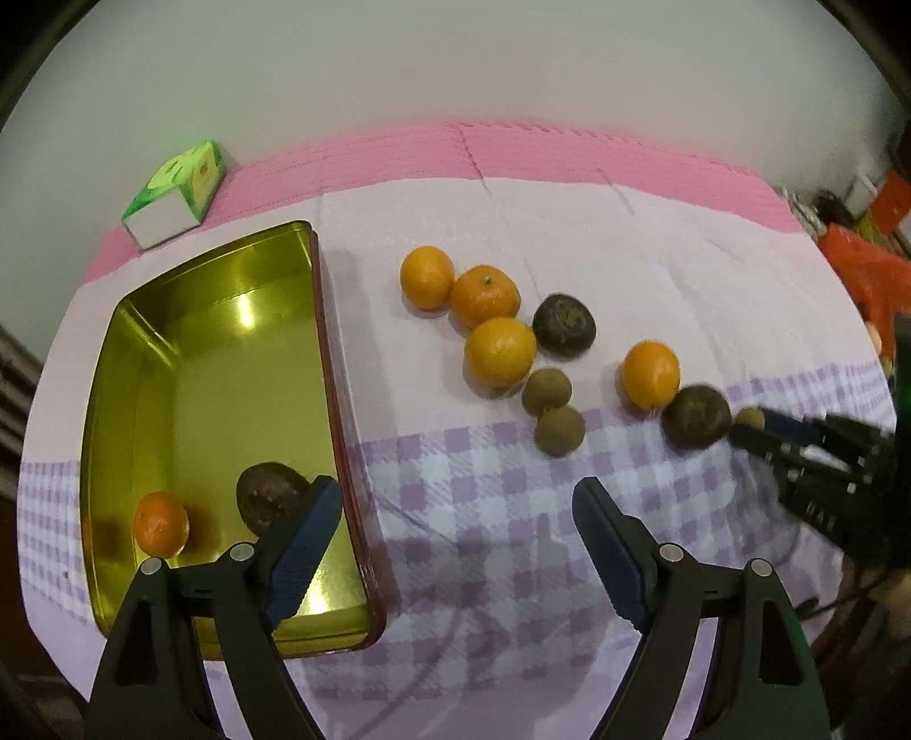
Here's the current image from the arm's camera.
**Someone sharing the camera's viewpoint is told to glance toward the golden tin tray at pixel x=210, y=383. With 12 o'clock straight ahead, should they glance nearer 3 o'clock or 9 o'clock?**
9 o'clock

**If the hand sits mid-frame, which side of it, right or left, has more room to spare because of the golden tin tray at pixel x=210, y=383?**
right

